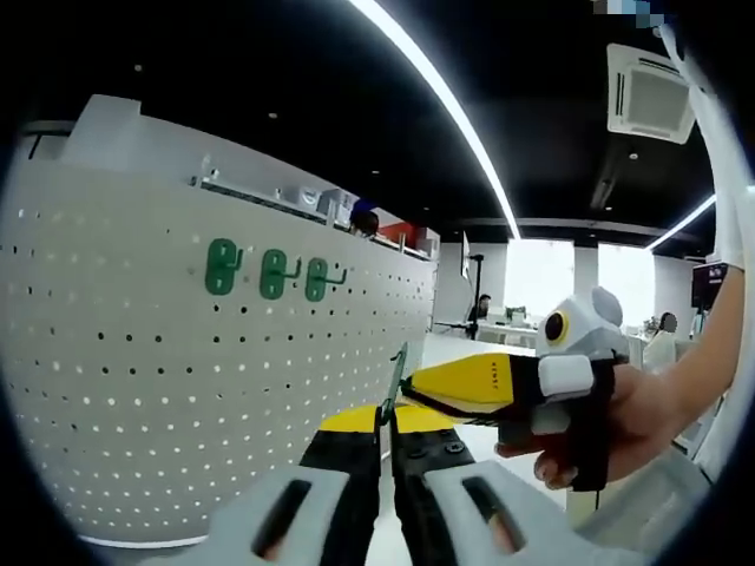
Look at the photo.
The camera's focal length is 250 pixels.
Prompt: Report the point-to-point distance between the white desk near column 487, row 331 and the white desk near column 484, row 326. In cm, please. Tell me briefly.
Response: ~10.4 cm

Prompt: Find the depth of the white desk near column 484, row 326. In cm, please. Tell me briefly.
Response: 333.4 cm from the camera.

